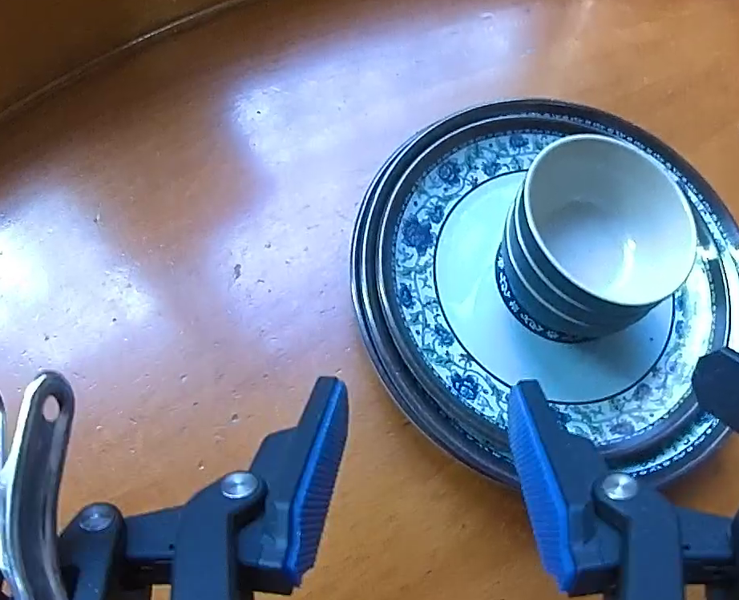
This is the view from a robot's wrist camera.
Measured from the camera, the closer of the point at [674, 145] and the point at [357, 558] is the point at [357, 558].
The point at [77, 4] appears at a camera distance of 19.5 centimeters.
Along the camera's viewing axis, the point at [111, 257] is 18.3 centimeters out.
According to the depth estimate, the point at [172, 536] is 7.4 centimeters from the camera.
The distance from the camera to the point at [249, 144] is 20.5 centimeters.
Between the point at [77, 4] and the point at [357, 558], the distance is 28.4 centimeters.
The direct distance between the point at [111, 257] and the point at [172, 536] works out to 14.2 centimeters.
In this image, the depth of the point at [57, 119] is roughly 21.5 centimeters.
